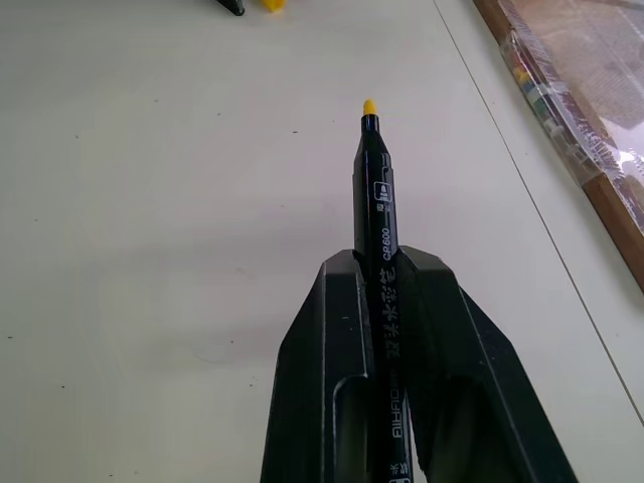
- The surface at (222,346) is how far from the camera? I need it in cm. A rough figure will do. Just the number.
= 15
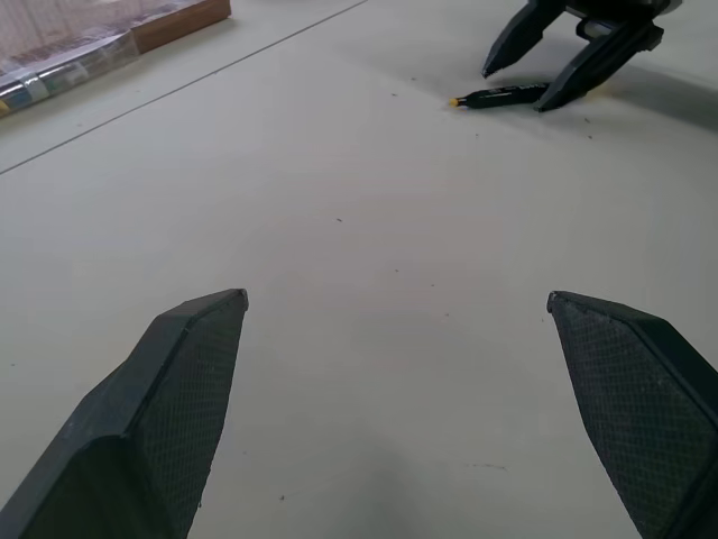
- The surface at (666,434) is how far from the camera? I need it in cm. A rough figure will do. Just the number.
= 6
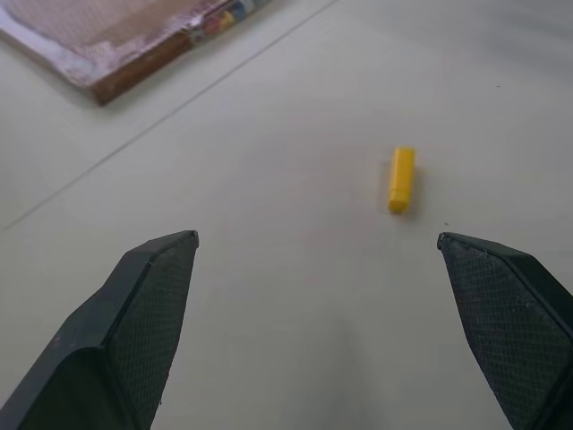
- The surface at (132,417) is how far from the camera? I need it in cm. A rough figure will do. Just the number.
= 6
